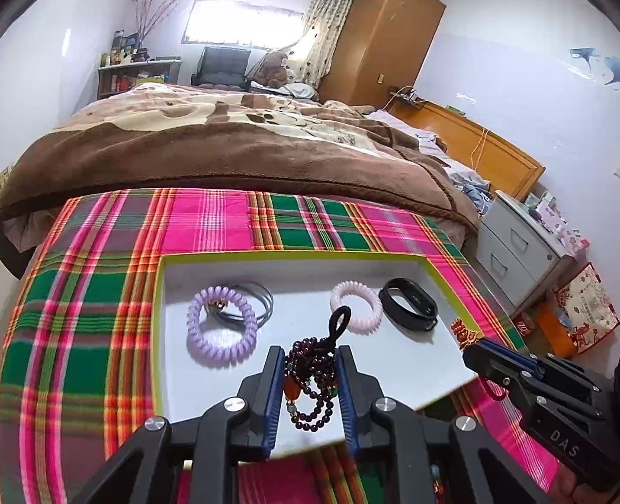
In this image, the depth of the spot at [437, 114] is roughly 163.6 cm.
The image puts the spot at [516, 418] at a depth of 18.1 cm.
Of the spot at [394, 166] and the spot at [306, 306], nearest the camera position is the spot at [306, 306].
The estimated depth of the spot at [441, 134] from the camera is 160.5 cm.
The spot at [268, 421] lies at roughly 6.6 cm from the camera.
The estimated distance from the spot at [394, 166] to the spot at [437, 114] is 122.8 cm.
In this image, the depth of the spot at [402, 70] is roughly 184.0 cm.
